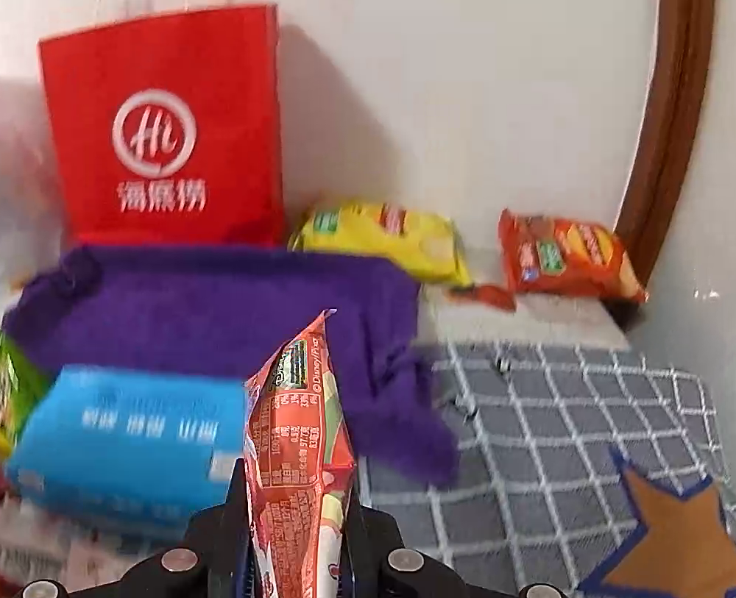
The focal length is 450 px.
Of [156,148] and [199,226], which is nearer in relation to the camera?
[156,148]

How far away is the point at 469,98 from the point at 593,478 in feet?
1.34

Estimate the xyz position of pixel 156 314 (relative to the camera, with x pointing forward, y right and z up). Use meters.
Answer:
(0.381, -0.191, -0.011)

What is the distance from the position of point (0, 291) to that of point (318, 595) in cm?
53.2

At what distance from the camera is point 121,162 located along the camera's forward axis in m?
0.38

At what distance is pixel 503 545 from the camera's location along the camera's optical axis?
0.752 ft

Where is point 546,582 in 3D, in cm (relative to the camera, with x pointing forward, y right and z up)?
(20.9, 11.0, -15.5)

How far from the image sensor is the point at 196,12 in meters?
0.31

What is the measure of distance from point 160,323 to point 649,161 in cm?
60.3

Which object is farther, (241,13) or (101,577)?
(241,13)

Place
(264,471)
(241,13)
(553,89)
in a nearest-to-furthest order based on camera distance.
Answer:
(264,471) → (241,13) → (553,89)

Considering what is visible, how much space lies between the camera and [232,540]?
0.238 ft

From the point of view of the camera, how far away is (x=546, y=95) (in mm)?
478

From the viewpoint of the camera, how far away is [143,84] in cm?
34.2

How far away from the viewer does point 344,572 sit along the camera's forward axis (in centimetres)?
7.1

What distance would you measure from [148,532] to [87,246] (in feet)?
1.14

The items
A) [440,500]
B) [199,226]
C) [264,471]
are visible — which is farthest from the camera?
[199,226]

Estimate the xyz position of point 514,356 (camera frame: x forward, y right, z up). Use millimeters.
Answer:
(375, 127, -46)

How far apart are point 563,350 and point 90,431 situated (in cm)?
38.0

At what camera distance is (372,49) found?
0.44m

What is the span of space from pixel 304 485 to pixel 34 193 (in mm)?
491

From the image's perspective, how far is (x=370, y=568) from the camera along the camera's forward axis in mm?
70

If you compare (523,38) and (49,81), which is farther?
(523,38)
